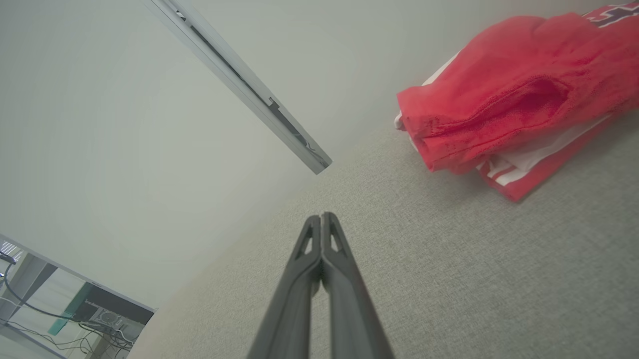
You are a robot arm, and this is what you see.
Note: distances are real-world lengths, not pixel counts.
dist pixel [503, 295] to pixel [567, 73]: 139 mm
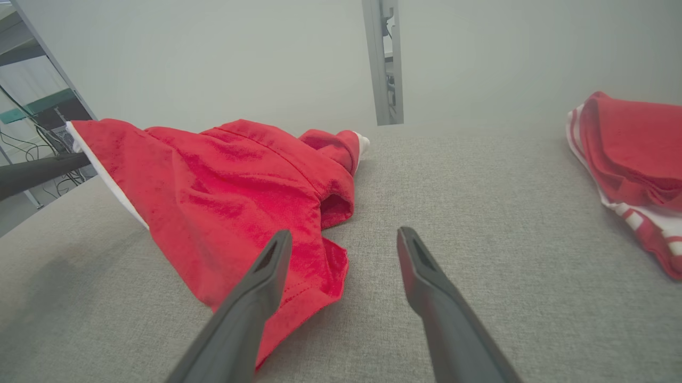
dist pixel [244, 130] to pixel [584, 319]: 274 mm
